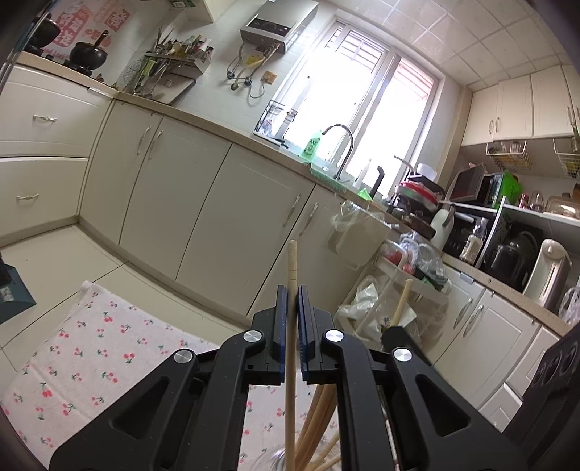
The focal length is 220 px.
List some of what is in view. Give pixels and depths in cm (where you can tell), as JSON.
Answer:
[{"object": "blue box", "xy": [13, 294]}, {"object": "tap", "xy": [351, 144], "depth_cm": 121.9}, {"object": "upright wooden chopstick", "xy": [291, 265]}, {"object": "cherry-print cloth", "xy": [91, 348]}, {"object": "clear glass", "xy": [268, 460]}]

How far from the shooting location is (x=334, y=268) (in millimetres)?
920

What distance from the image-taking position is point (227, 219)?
0.880 metres

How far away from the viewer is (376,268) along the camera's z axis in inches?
32.19

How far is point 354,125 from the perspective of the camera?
1.425 metres

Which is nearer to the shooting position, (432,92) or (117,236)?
(117,236)

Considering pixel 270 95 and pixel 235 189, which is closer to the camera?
pixel 235 189

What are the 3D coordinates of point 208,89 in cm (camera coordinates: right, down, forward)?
(-54.2, -99.8, 121.8)

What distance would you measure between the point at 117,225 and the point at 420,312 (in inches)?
57.62

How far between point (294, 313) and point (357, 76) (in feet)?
6.156

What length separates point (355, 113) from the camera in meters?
1.409

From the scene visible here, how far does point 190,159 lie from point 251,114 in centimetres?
68.4

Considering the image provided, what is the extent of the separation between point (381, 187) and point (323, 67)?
103.2 cm

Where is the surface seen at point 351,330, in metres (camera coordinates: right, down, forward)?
(0.236, 0.356, 0.760)

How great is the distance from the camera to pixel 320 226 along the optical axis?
2.900 ft

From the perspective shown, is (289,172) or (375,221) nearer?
(375,221)

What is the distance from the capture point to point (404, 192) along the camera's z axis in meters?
1.178

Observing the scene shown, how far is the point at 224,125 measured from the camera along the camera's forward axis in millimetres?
1284
